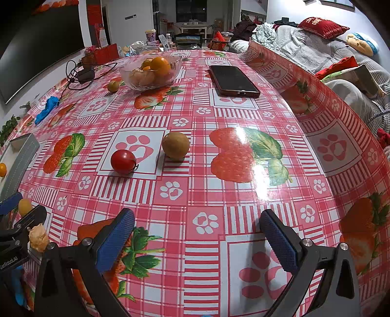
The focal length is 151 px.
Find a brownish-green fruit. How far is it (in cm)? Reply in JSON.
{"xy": [176, 145], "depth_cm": 13.1}
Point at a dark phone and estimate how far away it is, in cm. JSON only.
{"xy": [233, 81], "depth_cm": 24.3}
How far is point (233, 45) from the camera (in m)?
1.671
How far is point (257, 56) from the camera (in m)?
0.361
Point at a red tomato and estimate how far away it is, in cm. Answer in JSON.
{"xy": [123, 161], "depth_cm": 12.1}
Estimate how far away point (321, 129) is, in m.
0.159
